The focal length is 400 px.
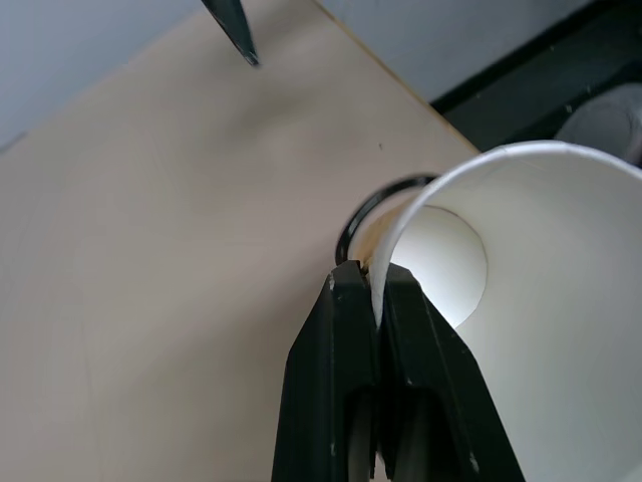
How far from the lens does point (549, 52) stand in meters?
0.999

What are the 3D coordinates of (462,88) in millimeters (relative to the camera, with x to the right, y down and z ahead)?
(360, -390, 998)

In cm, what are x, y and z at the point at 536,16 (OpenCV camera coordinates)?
(51.3, -53.9, 93.1)

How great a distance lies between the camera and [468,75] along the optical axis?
0.990 meters

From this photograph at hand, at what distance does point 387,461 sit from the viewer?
0.067 meters

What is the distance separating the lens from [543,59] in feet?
3.278

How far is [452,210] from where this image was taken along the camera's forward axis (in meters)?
0.139

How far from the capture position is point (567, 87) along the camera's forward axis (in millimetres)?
949

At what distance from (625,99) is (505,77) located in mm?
731

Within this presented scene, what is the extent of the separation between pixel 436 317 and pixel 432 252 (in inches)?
3.17

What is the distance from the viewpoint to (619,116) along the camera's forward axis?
1.232 ft

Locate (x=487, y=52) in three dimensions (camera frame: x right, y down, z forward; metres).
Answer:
(0.406, -0.464, 0.957)

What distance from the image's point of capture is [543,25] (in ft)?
3.145

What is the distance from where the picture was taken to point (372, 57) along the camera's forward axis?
1.288 feet
